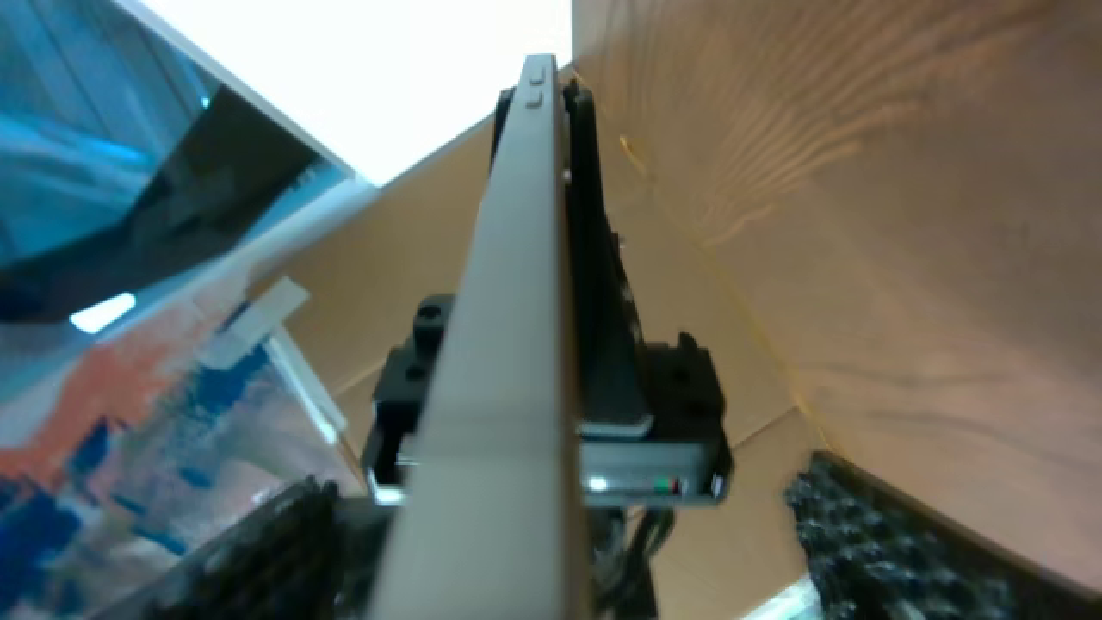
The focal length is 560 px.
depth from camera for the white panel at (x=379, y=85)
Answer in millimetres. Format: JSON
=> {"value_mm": 655}
